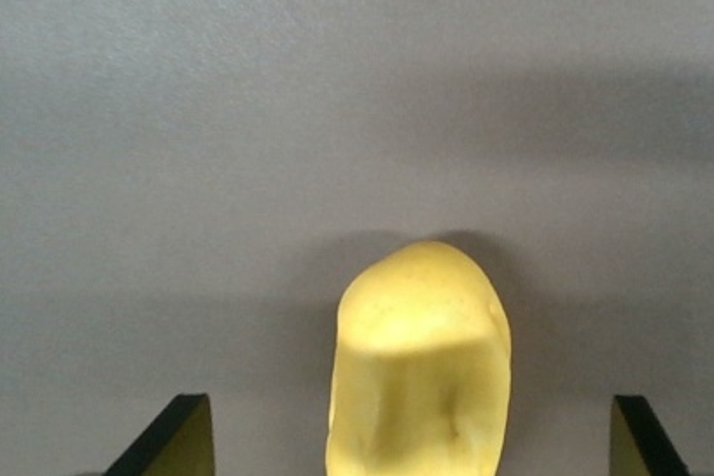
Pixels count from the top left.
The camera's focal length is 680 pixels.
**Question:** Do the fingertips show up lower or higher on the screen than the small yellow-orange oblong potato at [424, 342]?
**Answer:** The fingertips are lower in the picture.

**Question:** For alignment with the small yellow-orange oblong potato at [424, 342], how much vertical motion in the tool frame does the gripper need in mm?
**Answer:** About 22mm up.

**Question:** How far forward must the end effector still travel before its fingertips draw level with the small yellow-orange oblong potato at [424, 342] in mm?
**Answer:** Close to 7mm.

